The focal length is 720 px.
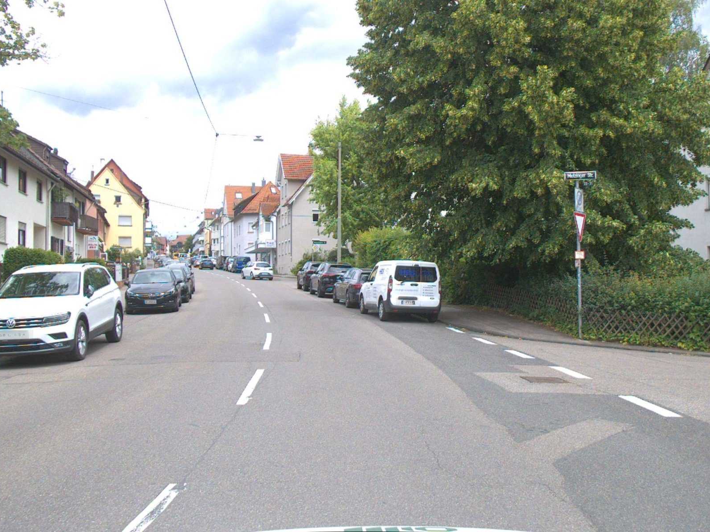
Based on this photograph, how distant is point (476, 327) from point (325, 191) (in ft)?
120

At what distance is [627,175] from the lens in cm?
2109

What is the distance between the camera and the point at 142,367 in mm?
11823

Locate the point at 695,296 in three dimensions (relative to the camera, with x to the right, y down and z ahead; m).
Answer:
(8.32, 0.72, 17.43)

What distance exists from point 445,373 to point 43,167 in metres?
39.1

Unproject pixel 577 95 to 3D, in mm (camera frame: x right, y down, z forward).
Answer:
(5721, -4183, 18382)

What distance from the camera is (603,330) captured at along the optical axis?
1831 cm

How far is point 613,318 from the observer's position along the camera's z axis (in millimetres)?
18201

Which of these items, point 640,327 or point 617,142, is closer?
point 640,327

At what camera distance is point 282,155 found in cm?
7797

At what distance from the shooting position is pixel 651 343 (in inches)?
697

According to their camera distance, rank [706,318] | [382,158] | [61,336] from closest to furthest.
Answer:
[61,336] → [706,318] → [382,158]

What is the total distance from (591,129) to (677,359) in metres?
7.54

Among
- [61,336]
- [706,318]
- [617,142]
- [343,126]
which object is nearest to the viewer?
[61,336]

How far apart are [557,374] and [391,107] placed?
14321 millimetres

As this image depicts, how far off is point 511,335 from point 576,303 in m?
1.92

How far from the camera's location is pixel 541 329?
789 inches

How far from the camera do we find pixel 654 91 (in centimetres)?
2080

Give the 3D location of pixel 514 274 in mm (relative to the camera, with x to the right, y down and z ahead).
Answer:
(5585, 273, 25007)

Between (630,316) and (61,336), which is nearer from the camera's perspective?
(61,336)

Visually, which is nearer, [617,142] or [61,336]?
[61,336]

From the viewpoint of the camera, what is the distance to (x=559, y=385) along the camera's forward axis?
10.0 m

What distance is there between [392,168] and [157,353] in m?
12.8
